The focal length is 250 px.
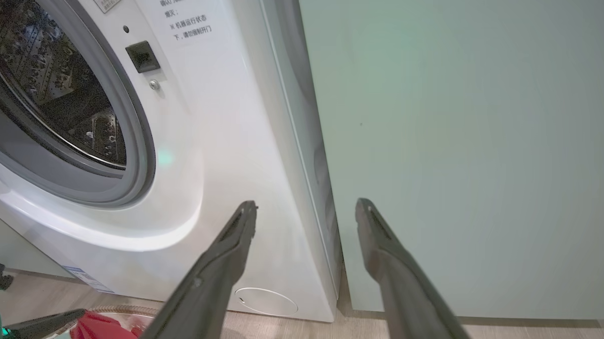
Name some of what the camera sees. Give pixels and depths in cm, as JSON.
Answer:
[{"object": "pale green cabinet", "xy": [459, 136], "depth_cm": 18.0}, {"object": "grey seal", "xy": [133, 151], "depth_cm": 26.8}, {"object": "white washing machine", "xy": [223, 136], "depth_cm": 21.1}]

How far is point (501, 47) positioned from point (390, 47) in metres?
0.065

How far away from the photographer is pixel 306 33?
15.5cm

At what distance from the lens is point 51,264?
1.788 feet

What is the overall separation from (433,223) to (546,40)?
167 mm

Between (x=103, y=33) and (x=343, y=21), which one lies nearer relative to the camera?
(x=343, y=21)

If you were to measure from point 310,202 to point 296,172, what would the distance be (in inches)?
1.90

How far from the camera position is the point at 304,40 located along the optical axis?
0.160 meters

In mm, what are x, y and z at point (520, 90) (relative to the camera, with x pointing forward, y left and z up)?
(153, -141, 51)

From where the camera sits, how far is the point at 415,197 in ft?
0.731

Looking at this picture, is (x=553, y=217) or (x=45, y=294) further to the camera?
(x=45, y=294)

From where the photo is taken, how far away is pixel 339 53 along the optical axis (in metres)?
0.159

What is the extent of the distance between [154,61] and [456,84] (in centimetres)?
22.7

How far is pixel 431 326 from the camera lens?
0.055 meters

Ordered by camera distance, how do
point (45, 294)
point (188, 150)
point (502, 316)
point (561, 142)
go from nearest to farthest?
point (561, 142), point (188, 150), point (502, 316), point (45, 294)

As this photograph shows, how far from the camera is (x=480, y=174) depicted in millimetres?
197

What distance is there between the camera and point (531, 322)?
1.289ft

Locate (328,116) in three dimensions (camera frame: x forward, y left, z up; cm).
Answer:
(18.8, -2.0, 4.0)
